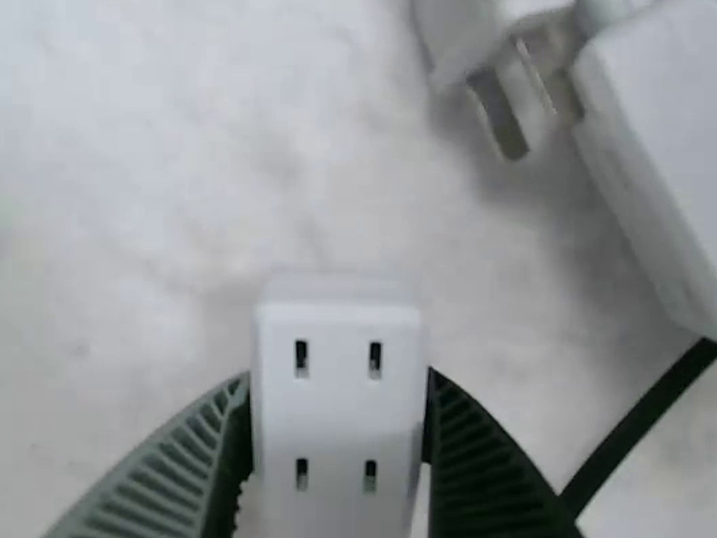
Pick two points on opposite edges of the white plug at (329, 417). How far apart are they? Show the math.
True size ≈ 2.7 cm
Edges: (253, 414), (423, 421)
Apparent size = sqrt((423 - 253)^2 + (421 - 414)^2) = 170 px
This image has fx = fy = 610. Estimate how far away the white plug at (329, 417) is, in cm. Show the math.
Depth = focal length * true size / apparent size = 610 * 2.7 / 170 = 9.7 cm
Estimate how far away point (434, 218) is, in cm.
10.6
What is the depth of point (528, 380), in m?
0.117
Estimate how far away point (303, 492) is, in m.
0.101
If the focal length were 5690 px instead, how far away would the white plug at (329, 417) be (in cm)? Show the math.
Depth = focal length * true size / apparent size = 5690 * 2.7 / 170 = 90.4 cm
